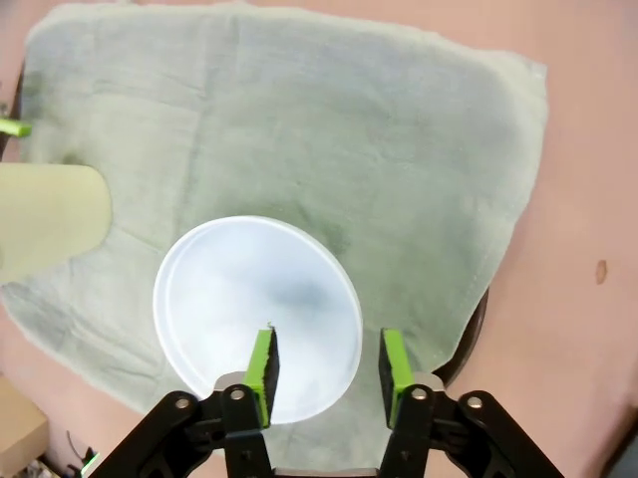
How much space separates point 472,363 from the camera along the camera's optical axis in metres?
0.216

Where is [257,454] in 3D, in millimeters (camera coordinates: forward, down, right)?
(77, 50, -16)

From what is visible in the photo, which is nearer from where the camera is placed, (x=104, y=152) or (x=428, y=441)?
(x=428, y=441)

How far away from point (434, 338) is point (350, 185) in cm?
9.6

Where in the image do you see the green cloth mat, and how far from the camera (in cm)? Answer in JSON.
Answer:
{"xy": [329, 128], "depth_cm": 19.5}

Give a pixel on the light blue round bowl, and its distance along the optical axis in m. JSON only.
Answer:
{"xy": [239, 299], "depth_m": 0.198}

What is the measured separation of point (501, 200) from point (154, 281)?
0.233 meters

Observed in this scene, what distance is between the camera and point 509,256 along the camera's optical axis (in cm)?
19.9

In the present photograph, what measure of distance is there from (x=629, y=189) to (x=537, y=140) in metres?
0.089

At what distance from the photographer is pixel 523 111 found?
0.159 m

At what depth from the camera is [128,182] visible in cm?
23.3

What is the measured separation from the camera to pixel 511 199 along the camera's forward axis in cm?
16.7

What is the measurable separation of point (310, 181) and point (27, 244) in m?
0.176

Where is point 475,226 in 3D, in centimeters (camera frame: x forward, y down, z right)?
(17.6, -1.1, 7.8)

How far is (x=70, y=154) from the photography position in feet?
0.783

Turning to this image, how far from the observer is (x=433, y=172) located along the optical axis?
0.186m

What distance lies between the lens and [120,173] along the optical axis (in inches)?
9.15

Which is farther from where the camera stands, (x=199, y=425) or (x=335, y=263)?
(x=335, y=263)

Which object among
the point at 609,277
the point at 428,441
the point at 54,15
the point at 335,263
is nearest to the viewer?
the point at 428,441
